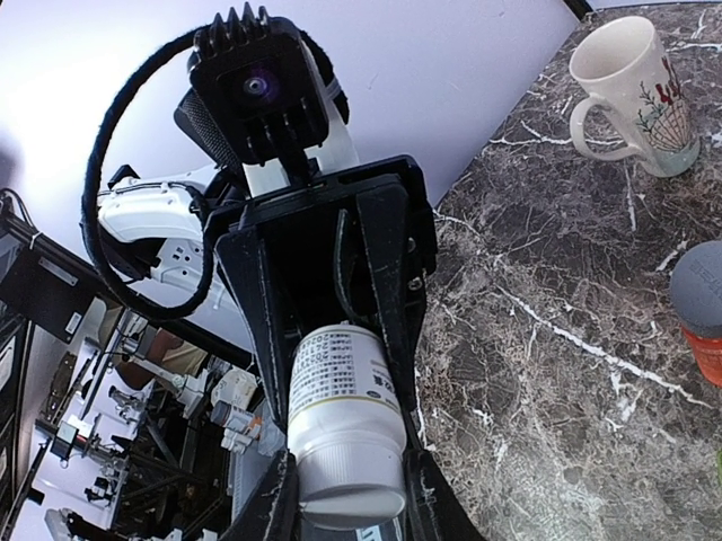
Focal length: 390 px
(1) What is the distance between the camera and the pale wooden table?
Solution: No pale wooden table in view, so I can't say.
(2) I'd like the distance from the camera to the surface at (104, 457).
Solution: 247.7cm
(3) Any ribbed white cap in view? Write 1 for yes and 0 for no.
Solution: 1
